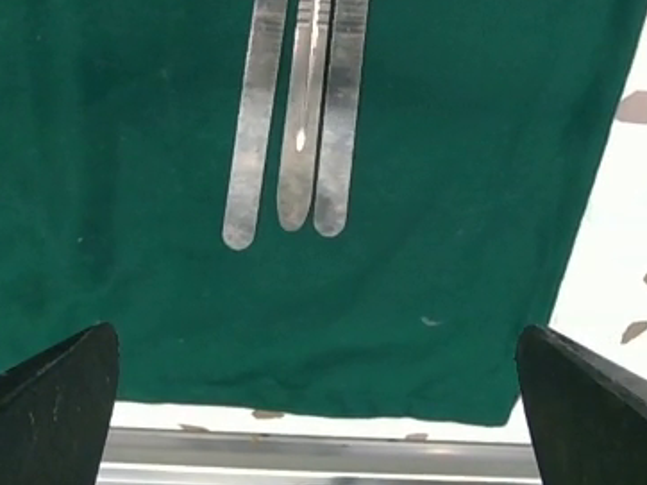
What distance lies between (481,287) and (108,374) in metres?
0.16

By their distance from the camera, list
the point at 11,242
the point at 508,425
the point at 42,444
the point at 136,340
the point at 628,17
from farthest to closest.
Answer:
the point at 508,425 → the point at 136,340 → the point at 11,242 → the point at 628,17 → the point at 42,444

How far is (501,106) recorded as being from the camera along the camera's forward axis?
22.8 centimetres

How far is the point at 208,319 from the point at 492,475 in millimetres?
156

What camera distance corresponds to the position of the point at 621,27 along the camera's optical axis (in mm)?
215

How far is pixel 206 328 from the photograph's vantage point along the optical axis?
26.5cm

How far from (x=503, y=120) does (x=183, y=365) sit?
0.489 feet

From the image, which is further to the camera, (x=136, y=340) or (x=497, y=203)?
(x=136, y=340)

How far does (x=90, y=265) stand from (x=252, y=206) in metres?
0.06

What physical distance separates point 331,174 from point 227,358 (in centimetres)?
8.6

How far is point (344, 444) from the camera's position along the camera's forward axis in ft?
1.02

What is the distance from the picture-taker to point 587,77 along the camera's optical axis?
22.3 centimetres

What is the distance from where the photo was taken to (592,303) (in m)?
0.27

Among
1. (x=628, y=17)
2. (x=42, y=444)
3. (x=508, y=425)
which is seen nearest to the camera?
(x=42, y=444)

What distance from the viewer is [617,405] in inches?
3.87

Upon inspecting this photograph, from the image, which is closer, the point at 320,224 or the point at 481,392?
the point at 320,224

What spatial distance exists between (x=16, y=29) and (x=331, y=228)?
0.12 meters

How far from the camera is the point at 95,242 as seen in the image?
24.5cm

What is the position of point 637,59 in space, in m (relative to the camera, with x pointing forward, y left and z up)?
(0.224, -0.100, 0.058)

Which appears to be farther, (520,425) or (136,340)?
(520,425)

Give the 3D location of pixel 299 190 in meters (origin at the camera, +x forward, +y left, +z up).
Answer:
(0.240, 0.008, 0.017)

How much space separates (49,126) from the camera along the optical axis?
8.81 inches

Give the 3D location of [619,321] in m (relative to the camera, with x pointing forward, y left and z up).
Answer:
(0.279, -0.118, -0.031)
